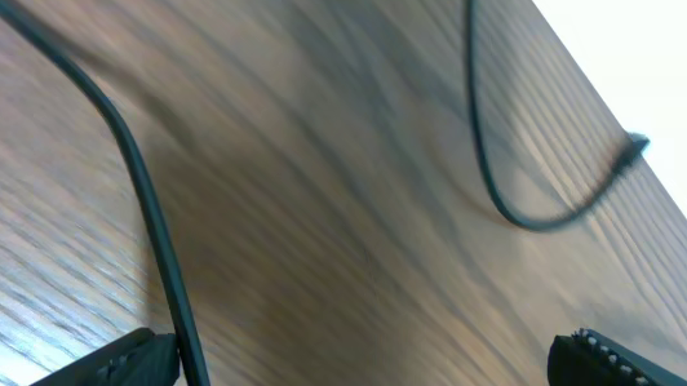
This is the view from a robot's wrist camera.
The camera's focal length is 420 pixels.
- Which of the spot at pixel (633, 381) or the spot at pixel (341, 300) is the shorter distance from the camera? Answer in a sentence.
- The spot at pixel (633, 381) is closer.
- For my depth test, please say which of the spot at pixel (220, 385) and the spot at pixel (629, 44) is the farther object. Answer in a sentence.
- The spot at pixel (629, 44) sits farther back.
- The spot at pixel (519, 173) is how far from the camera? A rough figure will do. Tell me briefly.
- Depth: 204 millimeters.
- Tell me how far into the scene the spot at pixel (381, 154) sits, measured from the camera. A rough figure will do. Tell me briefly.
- Close to 178 millimeters.
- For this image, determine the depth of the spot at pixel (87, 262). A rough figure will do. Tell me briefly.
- 138 millimeters or so.
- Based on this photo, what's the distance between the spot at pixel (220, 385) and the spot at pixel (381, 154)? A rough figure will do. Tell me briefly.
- 108 millimeters
